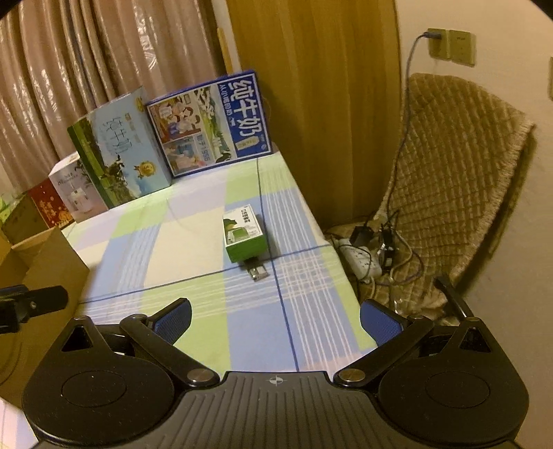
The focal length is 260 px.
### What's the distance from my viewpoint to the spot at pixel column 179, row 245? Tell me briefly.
About 45.6 centimeters.

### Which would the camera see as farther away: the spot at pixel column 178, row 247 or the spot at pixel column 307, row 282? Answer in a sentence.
The spot at pixel column 178, row 247 sits farther back.

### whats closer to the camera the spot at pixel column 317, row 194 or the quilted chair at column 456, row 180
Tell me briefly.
Should be the quilted chair at column 456, row 180.

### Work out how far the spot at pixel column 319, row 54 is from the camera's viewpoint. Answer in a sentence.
It's roughly 58.3 centimeters from the lens.

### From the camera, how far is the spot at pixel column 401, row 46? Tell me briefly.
57.6 centimeters or so.

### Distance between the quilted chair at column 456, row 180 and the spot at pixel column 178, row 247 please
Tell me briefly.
Best guess: 65.3 centimeters.

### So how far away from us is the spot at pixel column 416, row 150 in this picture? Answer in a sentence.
I'd say 64.9 centimeters.

